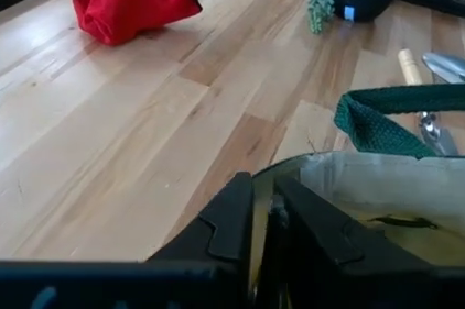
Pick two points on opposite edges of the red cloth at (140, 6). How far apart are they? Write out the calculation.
Real size ≈ 14.6 cm
Edges: (73, 0), (197, 12)
Apparent size = √((197 - 73)² + (12 - 0)²) = 125 px
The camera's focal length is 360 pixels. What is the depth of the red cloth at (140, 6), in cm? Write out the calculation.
Depth = focal length × real size / apparent size = 360 × 14.6 / 125 = 42.0 cm
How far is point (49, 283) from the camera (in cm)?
3.5
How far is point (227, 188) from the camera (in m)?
0.092
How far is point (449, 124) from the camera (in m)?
0.378
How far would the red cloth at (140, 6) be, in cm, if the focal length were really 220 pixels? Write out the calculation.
Depth = focal length × real size / apparent size = 220 × 14.6 / 125 = 25.7 cm
